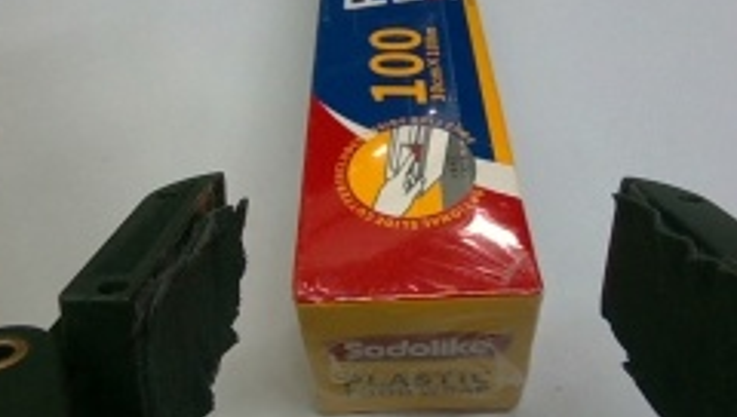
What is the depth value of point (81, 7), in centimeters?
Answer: approximately 32.9 cm
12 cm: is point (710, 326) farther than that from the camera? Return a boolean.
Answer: false
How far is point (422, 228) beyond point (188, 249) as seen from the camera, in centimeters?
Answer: approximately 6.5 cm
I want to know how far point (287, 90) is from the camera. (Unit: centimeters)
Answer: approximately 27.3 cm
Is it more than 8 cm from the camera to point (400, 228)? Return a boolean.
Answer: true
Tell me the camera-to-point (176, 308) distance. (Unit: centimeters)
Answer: approximately 7.9 cm
